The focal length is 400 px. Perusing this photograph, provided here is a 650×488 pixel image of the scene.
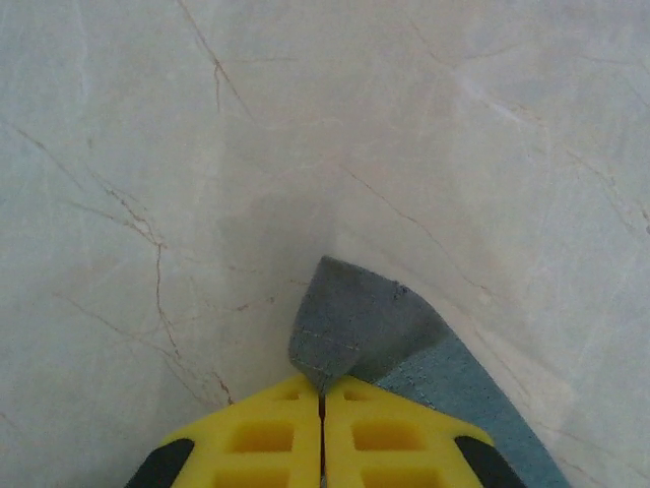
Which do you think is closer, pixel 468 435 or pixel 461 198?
pixel 468 435

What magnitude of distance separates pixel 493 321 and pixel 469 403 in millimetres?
20

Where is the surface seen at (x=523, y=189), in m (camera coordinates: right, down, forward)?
(0.051, -0.014, 0.099)

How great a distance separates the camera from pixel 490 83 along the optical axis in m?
0.10

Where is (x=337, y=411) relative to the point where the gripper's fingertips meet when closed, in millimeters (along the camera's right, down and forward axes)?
(3, -5, -21)

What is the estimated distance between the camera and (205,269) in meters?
0.09

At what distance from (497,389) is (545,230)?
4.1 cm

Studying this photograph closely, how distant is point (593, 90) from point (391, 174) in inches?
2.26

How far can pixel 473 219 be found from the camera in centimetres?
9.8

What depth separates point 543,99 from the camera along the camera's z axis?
99 mm

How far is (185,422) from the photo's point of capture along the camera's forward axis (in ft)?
0.30

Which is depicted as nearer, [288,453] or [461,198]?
[288,453]

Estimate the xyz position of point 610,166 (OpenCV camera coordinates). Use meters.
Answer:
(0.075, -0.020, 0.101)

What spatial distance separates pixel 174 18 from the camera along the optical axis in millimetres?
90

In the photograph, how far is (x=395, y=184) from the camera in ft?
0.31

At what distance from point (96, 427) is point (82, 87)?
0.251 feet

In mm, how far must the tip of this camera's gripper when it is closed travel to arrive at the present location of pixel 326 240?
36

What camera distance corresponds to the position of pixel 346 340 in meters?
0.08

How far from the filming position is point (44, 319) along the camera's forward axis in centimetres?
8.8

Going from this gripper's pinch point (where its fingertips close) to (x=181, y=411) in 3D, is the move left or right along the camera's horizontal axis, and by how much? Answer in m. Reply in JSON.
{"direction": "left", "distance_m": 0.033}

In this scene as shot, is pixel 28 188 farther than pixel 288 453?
Yes

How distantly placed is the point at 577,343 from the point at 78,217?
0.408ft

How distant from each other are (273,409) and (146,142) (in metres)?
0.06

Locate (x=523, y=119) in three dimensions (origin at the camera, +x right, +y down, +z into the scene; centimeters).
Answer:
(5.1, -3.1, 9.9)
